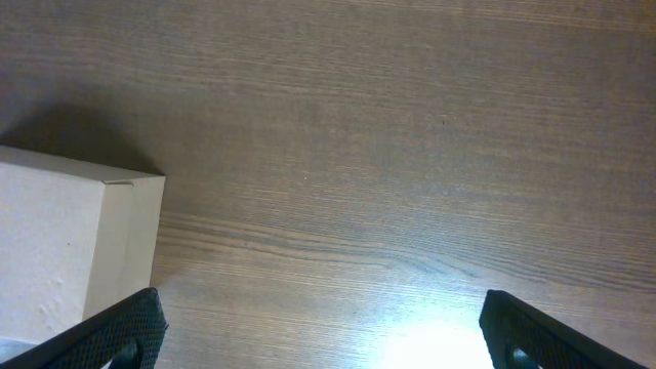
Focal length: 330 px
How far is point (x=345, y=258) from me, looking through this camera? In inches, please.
14.2 inches
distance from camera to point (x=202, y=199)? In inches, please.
14.0 inches
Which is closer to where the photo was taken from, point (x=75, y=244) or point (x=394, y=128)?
point (x=75, y=244)
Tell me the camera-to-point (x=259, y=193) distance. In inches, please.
14.0 inches
